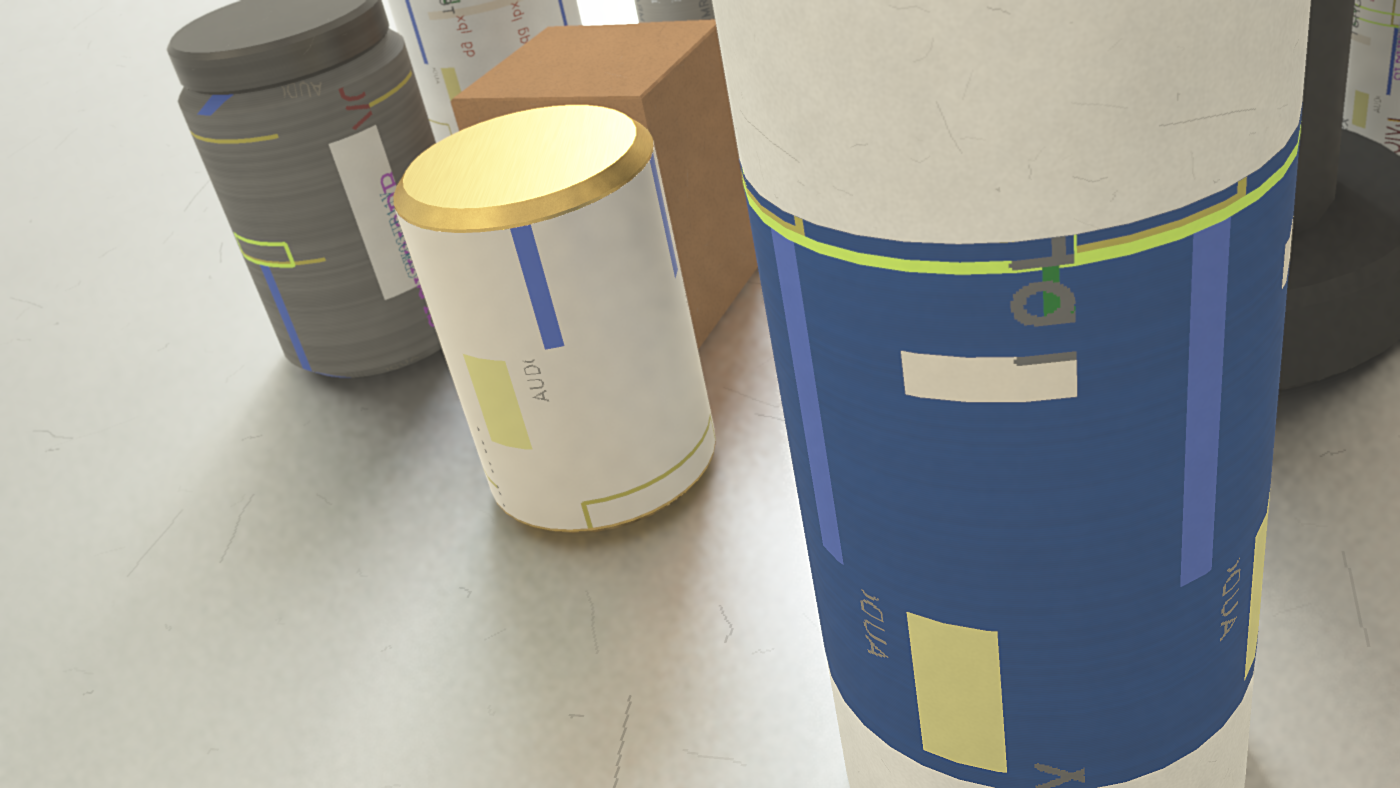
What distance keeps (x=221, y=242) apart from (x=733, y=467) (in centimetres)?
34.7

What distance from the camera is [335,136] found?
0.438 meters

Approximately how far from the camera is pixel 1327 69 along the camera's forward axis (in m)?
0.366

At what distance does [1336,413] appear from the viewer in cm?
37.3

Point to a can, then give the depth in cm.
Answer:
[562,313], 34.3 cm

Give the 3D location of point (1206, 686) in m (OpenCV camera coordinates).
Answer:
(0.091, 0.053, 0.231)

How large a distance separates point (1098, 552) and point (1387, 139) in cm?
33.9

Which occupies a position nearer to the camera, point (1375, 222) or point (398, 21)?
point (1375, 222)

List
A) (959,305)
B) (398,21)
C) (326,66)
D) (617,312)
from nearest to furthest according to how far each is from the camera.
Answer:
(959,305) < (617,312) < (326,66) < (398,21)

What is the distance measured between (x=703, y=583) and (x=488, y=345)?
89mm

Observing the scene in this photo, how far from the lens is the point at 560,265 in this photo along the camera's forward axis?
336mm

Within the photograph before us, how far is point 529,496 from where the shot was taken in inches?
15.02

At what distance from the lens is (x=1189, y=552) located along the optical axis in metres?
0.210

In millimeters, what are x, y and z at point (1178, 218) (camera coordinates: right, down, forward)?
(65, -24, 175)

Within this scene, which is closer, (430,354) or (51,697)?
(51,697)

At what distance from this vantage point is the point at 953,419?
194 millimetres

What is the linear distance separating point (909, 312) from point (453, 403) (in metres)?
0.304

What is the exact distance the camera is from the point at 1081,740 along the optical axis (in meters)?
0.228
